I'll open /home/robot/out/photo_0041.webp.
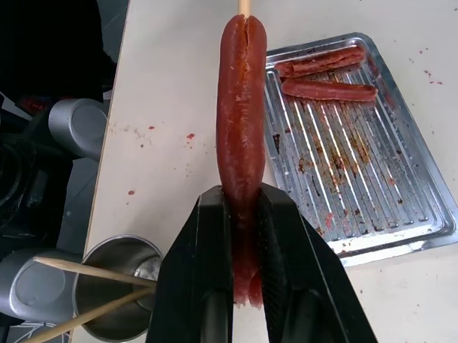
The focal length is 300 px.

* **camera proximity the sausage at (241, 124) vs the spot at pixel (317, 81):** sausage at (241, 124)
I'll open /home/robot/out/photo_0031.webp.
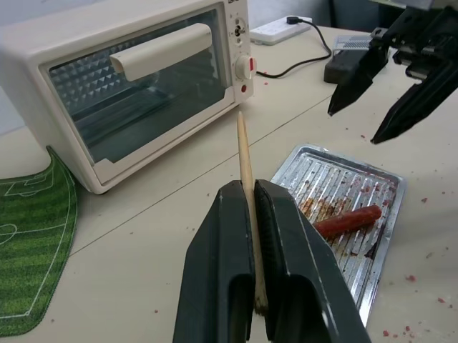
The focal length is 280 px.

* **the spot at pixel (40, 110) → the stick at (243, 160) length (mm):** 286
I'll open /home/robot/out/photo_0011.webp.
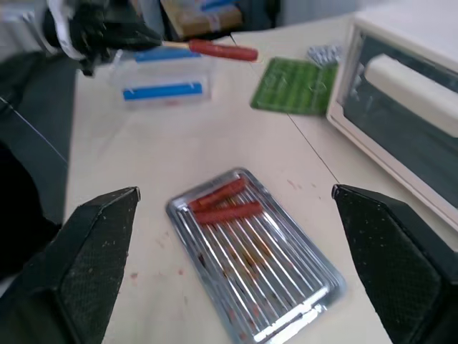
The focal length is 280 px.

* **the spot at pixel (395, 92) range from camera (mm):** 303
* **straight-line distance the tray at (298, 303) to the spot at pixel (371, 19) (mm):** 346
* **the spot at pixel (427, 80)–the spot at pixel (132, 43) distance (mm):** 323
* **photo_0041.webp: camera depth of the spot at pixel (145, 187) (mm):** 299
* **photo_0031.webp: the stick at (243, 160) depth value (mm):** 120
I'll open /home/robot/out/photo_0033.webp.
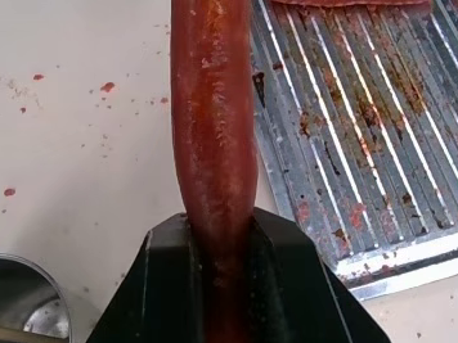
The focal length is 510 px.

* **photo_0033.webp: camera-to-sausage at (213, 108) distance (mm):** 87
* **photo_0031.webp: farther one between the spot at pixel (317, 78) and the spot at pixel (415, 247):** spot at pixel (317, 78)
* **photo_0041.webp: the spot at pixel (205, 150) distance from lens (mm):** 302
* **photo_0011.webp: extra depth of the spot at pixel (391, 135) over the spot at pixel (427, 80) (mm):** 100
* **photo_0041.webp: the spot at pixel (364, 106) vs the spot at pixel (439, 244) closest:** spot at pixel (439, 244)
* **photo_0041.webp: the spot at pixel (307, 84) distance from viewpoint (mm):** 290
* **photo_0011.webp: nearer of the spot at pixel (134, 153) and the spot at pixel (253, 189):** spot at pixel (253, 189)
